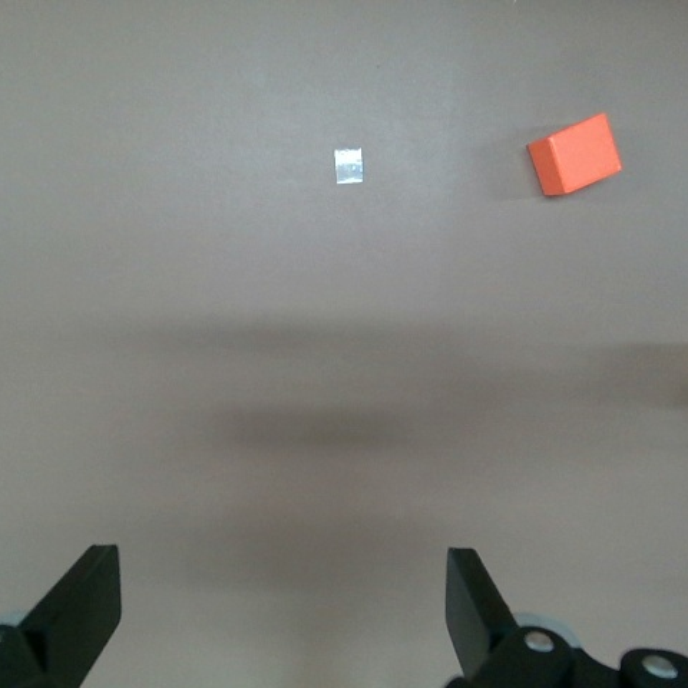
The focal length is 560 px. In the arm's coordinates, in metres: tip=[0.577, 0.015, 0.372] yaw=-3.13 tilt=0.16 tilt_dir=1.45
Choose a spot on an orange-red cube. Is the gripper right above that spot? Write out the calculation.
Orange-red cube: pixel (578, 156)
Going straight down, the gripper lands at: (317, 318)
Error right in the image ~ 0.220 m
Error up in the image ~ 0.139 m
Image right, in the arm's axes = (cos(yaw), sin(yaw)) = (cos(-3.13), sin(-3.13)) = (-1.000, -0.012)
Image up, in the arm's axes = (-sin(yaw), cos(yaw)) = (0.012, -1.000)
Move = error right * image right + error up * image up = 0.220 * (-1.000, -0.012) + 0.139 * (0.012, -1.000) = (-0.218, -0.142) m
Goal = tip + move = (0.577, 0.015) + (-0.218, -0.142) = (0.359, -0.127) m
Length of the move = sqrt((-0.218)**2 + (-0.142)**2) = 0.260 m
Lined up (within 0.02 m)? 0.260 >= 0.02, so no
